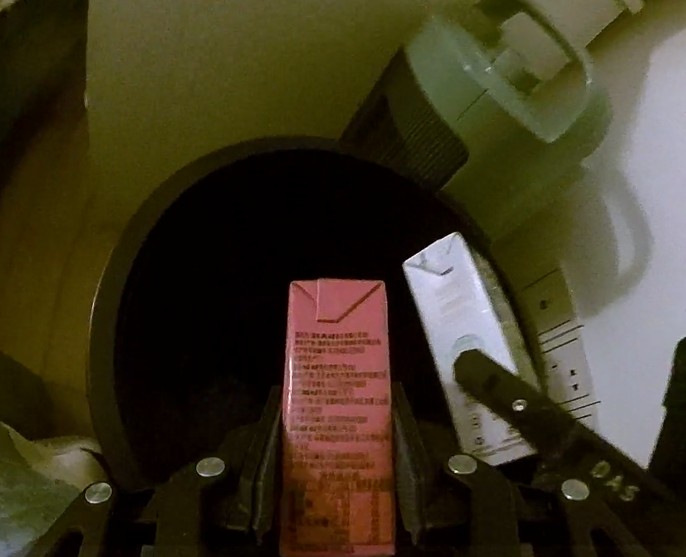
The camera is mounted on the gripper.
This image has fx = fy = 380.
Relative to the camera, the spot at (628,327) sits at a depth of 31.7 cm.
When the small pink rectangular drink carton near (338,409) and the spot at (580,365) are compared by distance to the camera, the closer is the small pink rectangular drink carton near (338,409).
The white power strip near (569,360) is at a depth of 36.9 cm.
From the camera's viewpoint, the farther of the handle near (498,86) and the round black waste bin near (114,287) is the handle.
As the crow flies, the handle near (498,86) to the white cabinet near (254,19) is 26.2 cm.
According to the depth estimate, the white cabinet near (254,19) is 32.3 cm from the camera.
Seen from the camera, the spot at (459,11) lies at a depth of 28.8 cm.
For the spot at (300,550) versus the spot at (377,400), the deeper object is the spot at (377,400).
